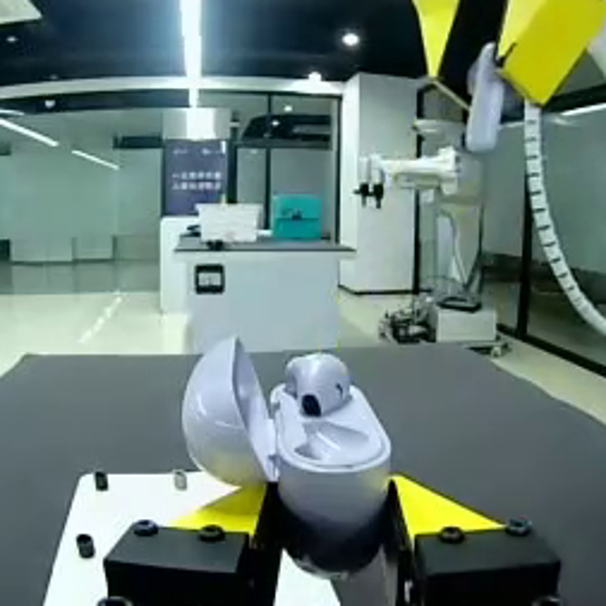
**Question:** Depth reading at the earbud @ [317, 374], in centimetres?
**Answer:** 11.8

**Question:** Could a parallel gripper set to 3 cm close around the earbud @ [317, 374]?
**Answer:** Yes

